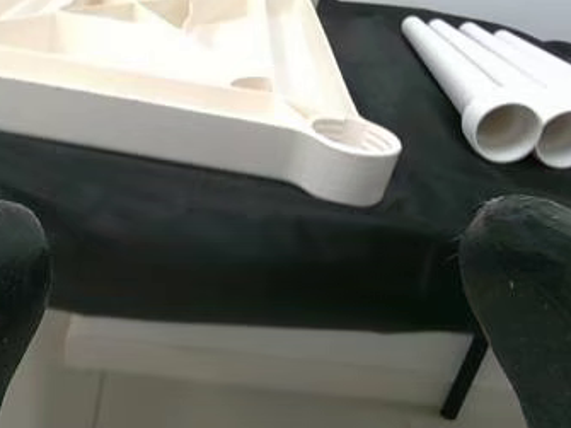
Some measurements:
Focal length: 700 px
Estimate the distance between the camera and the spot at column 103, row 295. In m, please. Somewhere near 0.308 m.
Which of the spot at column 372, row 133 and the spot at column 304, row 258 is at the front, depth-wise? The spot at column 304, row 258, by the look of it.
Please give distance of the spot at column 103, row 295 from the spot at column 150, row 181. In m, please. They're about 0.059 m apart.
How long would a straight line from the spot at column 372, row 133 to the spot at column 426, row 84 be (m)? It comes to 0.257 m.
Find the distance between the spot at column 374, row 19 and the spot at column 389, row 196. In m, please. roughly 0.511 m
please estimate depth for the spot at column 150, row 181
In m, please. The depth is 0.330 m.
